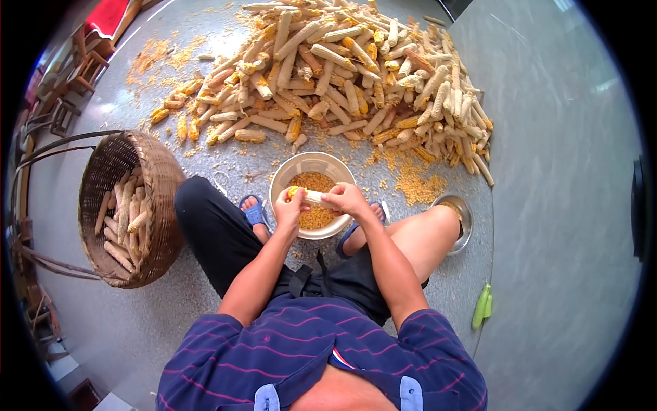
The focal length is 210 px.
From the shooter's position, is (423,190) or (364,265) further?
(423,190)

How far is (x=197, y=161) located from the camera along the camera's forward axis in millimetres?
785

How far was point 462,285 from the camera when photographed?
92.7 cm

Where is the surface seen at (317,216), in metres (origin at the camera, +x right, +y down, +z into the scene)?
(-0.035, 0.033, 0.781)

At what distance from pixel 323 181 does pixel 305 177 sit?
6.9 cm

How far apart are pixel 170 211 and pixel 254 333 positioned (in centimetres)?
42.1

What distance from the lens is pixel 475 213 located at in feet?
3.120

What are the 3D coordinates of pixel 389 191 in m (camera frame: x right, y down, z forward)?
(0.270, -0.067, 0.876)

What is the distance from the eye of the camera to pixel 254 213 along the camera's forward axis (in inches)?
29.04

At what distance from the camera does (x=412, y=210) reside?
2.939 ft

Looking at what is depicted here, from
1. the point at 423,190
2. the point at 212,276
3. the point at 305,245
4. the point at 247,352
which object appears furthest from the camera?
the point at 423,190

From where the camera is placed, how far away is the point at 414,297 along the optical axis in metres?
0.366

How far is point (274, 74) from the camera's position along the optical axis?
25.56 inches

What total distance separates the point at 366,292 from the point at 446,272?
0.689 meters

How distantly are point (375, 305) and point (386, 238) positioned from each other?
0.167 m

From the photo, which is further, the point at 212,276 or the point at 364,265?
the point at 364,265

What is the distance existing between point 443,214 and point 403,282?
17.7cm

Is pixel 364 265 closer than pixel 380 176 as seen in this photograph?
Yes

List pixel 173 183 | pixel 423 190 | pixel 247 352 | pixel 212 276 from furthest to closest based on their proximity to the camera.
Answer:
pixel 423 190 > pixel 173 183 > pixel 212 276 > pixel 247 352

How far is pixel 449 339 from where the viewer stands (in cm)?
22.0

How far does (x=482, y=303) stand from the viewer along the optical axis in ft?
2.966

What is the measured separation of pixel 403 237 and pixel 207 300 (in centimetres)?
84.1

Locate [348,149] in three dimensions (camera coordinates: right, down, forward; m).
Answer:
(0.090, -0.243, 0.862)
